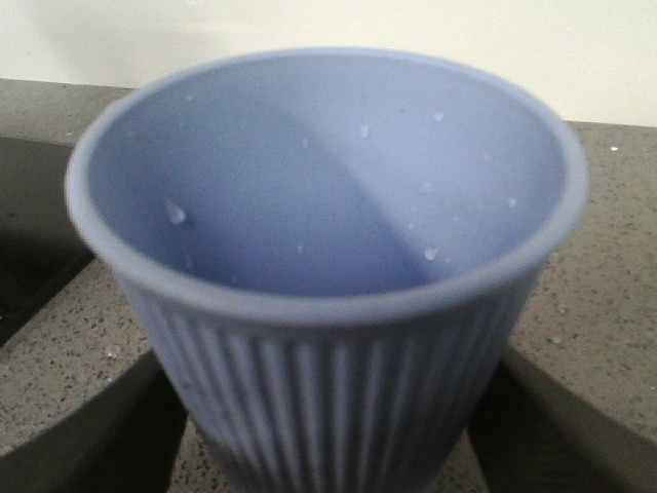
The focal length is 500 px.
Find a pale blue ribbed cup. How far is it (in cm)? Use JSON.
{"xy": [326, 226], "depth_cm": 13.0}
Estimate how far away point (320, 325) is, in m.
0.055
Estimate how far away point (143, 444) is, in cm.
8.6
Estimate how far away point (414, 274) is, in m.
0.127
